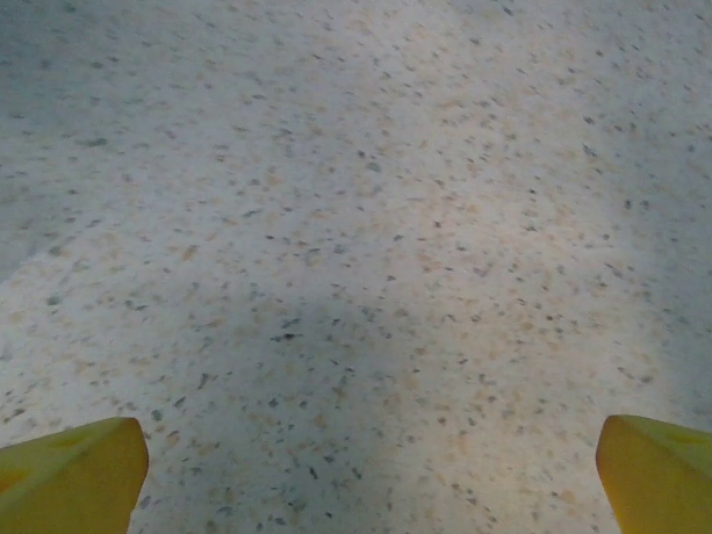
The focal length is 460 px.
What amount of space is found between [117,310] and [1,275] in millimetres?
40

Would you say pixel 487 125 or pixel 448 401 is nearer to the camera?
pixel 448 401

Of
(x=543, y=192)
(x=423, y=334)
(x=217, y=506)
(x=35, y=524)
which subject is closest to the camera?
(x=35, y=524)

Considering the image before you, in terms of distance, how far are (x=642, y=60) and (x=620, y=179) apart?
0.068 m

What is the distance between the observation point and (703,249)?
15.9 cm

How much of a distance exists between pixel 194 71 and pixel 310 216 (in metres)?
0.082

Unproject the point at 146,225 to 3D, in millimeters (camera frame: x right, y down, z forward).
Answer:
(-70, -14, 154)

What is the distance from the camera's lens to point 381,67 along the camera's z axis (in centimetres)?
18.7

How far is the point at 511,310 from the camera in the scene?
14.6 cm

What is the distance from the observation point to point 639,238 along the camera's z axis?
0.160m

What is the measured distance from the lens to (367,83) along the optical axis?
0.603 ft

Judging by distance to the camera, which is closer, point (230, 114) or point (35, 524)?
point (35, 524)

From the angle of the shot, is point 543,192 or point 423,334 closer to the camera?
point 423,334

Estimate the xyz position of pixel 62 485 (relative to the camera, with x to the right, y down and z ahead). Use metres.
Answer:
(-0.046, 0.034, 0.071)

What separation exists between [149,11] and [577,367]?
0.717 ft

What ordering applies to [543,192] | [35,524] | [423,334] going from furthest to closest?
1. [543,192]
2. [423,334]
3. [35,524]

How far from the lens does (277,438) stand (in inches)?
5.04

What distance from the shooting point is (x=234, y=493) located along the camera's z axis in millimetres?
122

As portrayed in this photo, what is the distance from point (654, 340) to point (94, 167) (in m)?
0.199

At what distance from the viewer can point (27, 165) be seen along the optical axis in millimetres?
161

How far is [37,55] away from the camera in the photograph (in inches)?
7.18

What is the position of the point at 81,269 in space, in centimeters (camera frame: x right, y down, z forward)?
(-8.8, 0.1, 14.6)

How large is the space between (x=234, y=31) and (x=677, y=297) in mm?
199
